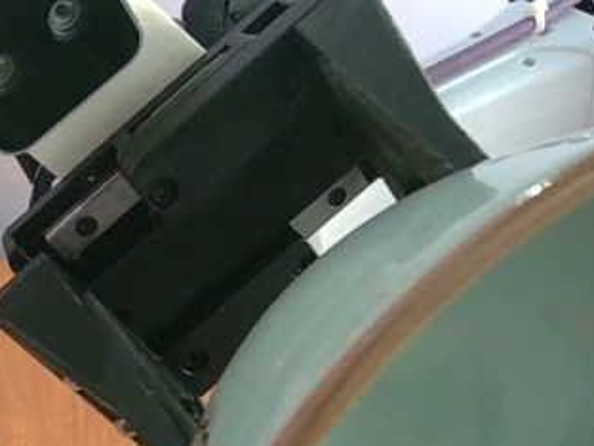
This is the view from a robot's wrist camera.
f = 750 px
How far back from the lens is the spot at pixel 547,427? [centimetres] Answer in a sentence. From the viewpoint of this photo, the spot at pixel 547,427 is 13.7 centimetres away.
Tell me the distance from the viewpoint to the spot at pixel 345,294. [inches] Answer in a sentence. From the lens, the spot at pixel 345,294 is about 3.1 inches away.
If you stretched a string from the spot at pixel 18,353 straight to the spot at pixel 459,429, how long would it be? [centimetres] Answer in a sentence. In the real scene, the spot at pixel 18,353 and the spot at pixel 459,429 are separated by 49.0 centimetres, point to point.
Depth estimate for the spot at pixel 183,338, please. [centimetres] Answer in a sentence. Along the camera's viewing axis, the spot at pixel 183,338 is 19.3 centimetres out.
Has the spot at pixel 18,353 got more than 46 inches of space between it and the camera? Nope.
